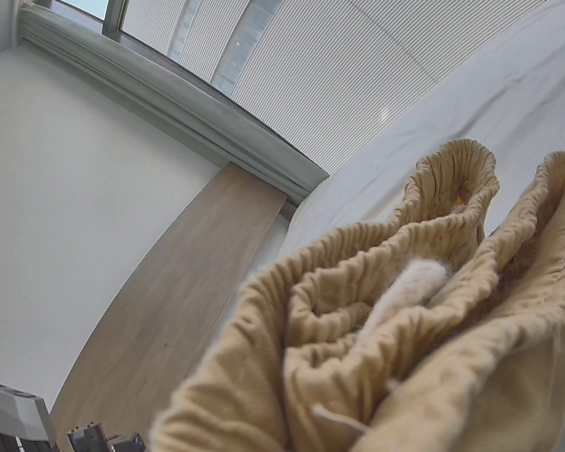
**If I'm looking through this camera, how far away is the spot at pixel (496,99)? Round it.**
16 inches.

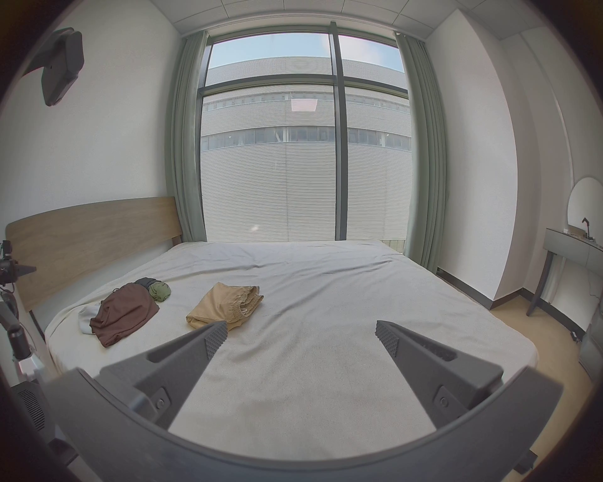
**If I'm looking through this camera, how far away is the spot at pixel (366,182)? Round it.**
56 inches.

